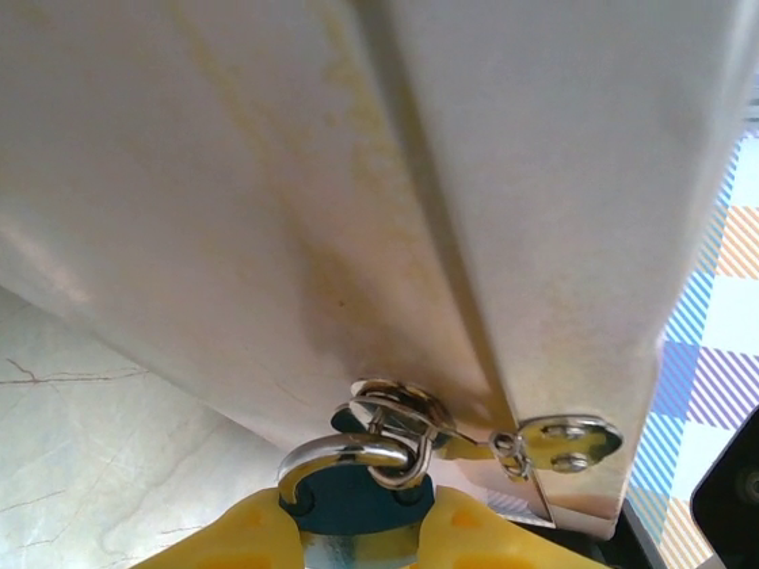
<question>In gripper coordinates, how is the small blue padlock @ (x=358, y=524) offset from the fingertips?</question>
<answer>Roughly 0.1 cm to the left, 0.8 cm up and 0.7 cm back.</answer>
